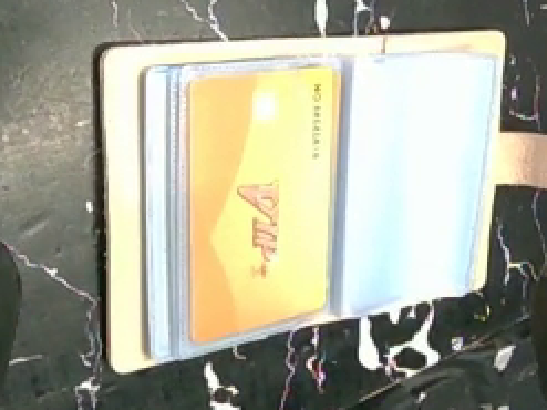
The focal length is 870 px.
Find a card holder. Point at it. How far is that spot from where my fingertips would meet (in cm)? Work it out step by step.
Where the fingertips would meet: at (270, 272), depth ~ 14.9 cm
Card holder: at (131, 202), depth ~ 26.2 cm
Forward = object depth - fingertip depth = 26.2 - 14.9 = 11.3 cm
Right of the fingertips ~ -4.3 cm
Down from the fingertips ~ -0.6 cm
Total distance = sqrt(forward**2 + right**2 + down**2) = sqrt(11.3**2 + (-4.3)**2 + (-0.6)**2) = 12.1 cm
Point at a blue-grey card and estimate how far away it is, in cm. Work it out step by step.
Location: (415, 176)
Edge pixels: (410, 301), (423, 53)
Apparent size = sqrt((423 - 410)**2 + (301 - 53)**2) = 248 px
Physical size ~ 9.3 cm
Distance = focal length * physical size / apparent size = 870 * 9.3 / 248 = 32.6 cm
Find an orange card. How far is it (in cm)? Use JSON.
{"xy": [260, 202], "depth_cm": 28.0}
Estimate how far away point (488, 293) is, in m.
0.365
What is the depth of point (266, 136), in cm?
27.6
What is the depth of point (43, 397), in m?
0.270
